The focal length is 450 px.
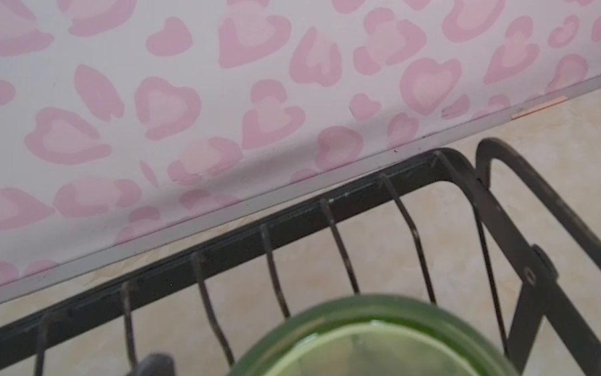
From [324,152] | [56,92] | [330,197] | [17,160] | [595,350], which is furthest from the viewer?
[324,152]

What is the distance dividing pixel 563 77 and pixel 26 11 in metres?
0.549

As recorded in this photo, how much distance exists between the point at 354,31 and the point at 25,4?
25.8 centimetres

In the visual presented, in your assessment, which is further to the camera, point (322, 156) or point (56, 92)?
point (322, 156)

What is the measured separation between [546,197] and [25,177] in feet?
1.545

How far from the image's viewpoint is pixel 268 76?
435 mm

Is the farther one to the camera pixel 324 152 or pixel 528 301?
pixel 324 152

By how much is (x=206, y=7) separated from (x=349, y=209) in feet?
0.891

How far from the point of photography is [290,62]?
429 mm

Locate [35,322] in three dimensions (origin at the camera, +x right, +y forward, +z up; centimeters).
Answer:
(-8.3, 17.0, -3.9)

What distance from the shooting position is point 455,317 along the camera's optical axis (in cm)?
10.4

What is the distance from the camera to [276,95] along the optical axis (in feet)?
1.483

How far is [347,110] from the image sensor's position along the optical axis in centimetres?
48.0

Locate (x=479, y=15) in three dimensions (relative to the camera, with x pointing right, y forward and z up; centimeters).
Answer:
(18.6, 42.6, 16.7)

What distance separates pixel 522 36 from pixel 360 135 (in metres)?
0.211

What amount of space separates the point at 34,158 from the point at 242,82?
0.635 ft

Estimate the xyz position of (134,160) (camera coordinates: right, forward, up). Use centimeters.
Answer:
(-15.7, 47.6, 2.9)

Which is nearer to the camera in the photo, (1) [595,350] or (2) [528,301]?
(1) [595,350]

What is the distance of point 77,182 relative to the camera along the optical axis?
1.577ft

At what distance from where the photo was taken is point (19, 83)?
40.2 cm

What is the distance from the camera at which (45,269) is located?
0.543 meters

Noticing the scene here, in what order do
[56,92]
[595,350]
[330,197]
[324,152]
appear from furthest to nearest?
[324,152] > [56,92] > [330,197] > [595,350]

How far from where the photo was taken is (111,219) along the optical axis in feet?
1.712
